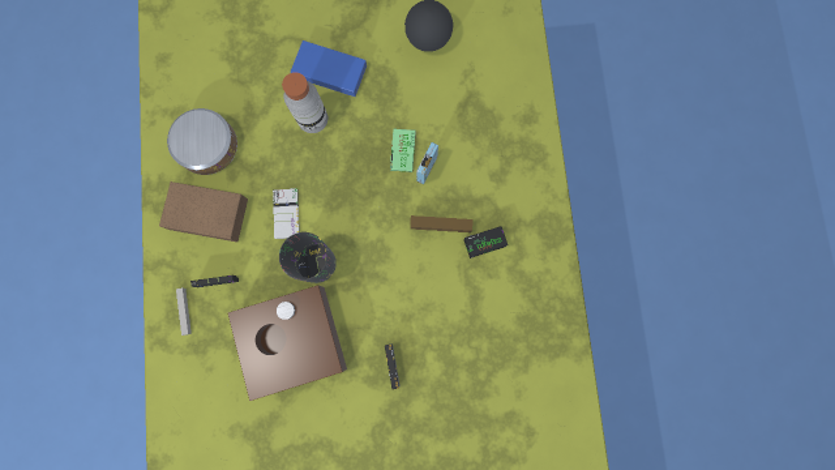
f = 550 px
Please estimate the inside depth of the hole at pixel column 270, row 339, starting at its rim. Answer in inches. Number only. 1
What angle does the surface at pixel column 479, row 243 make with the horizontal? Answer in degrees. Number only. 0
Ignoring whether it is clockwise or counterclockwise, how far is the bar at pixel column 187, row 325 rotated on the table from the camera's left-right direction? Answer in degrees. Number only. 79
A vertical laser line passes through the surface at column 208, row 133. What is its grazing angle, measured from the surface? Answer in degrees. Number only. 90
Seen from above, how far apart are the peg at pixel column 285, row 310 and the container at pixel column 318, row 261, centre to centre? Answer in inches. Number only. 3
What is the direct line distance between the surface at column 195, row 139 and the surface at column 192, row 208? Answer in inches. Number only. 4
